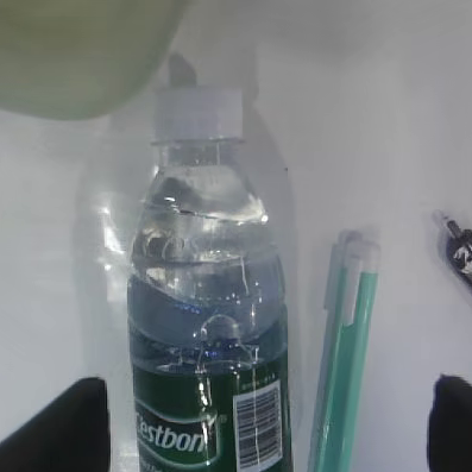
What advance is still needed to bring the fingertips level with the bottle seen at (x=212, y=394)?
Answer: Moving straight along its axis, the tool tip reaches the level of the bottle seen at (x=212, y=394) after 6.9 centimetres.
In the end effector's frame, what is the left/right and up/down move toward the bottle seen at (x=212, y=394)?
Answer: Aligning the claw with the bottle seen at (x=212, y=394) in gripper coordinates takes 1.9 centimetres to the left and 3.9 centimetres down.
